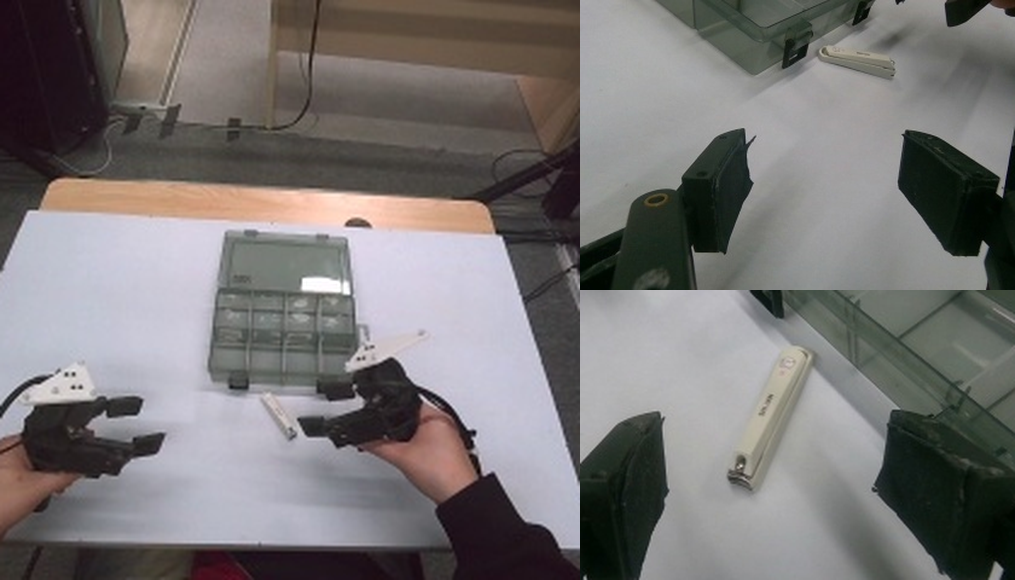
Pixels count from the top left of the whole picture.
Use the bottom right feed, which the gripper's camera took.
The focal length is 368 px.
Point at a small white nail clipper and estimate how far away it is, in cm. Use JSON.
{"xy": [771, 417], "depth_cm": 15.2}
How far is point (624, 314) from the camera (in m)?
0.225
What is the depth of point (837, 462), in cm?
15.0
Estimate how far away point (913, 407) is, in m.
0.135
